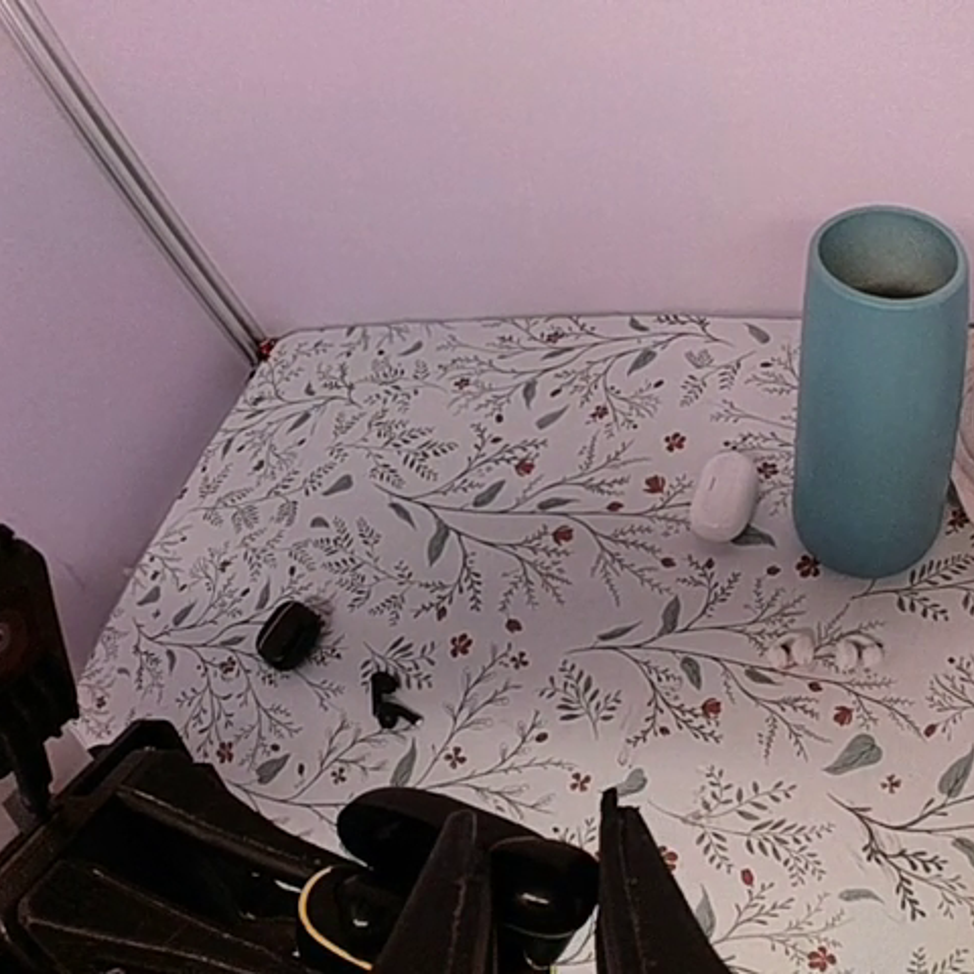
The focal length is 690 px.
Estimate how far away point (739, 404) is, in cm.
50.7
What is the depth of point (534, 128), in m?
0.480
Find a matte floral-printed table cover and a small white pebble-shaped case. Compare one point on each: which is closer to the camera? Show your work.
Matte floral-printed table cover: at (463, 485), depth ≈ 54.6 cm
Small white pebble-shaped case: at (725, 498), depth ≈ 43.8 cm
Compare the depths: 43.8 < 54.6
Answer: small white pebble-shaped case
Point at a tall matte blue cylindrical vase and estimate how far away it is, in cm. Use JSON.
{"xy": [883, 345], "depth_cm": 25.3}
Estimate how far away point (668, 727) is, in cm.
38.3
